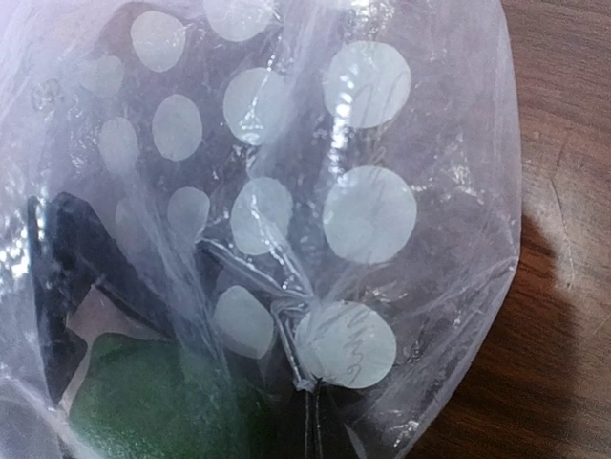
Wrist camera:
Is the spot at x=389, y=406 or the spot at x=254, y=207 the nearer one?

the spot at x=389, y=406

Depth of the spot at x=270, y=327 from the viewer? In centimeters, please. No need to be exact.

10 centimeters

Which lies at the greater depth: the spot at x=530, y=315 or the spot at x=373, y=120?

the spot at x=373, y=120

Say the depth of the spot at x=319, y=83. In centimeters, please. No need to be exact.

10 centimeters

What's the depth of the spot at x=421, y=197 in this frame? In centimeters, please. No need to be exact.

8 centimeters

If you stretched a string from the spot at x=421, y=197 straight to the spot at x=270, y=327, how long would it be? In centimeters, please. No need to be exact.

6 centimeters

